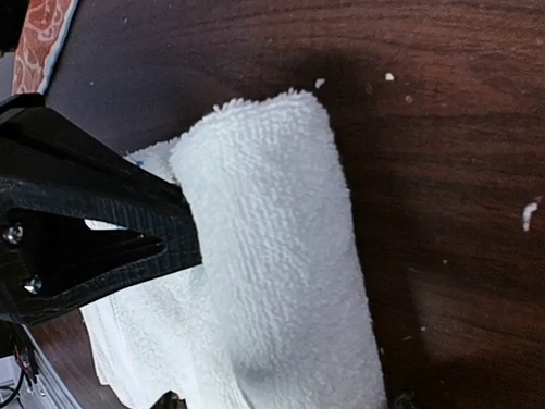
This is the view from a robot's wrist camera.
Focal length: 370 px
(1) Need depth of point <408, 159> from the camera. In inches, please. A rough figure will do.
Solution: Estimated at 3 in.
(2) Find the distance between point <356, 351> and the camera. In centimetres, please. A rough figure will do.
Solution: Estimated at 8 cm.
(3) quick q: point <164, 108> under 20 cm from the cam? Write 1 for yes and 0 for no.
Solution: 1
